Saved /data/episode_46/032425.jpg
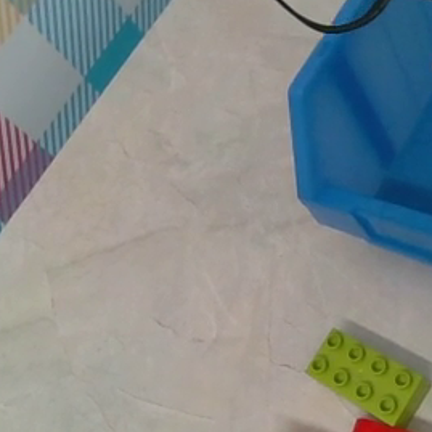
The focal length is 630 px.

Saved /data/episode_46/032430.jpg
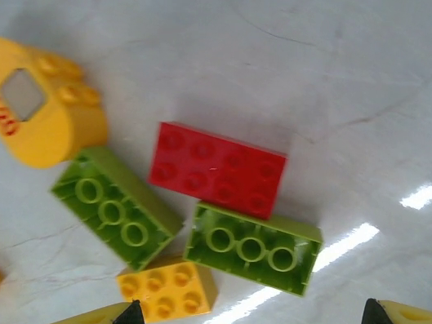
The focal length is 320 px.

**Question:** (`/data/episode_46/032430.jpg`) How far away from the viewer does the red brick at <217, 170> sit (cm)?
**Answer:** 15.4 centimetres

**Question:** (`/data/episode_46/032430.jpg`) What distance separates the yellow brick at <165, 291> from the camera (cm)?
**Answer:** 17.4 centimetres

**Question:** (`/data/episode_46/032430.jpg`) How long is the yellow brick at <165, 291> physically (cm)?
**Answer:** 5.1 centimetres

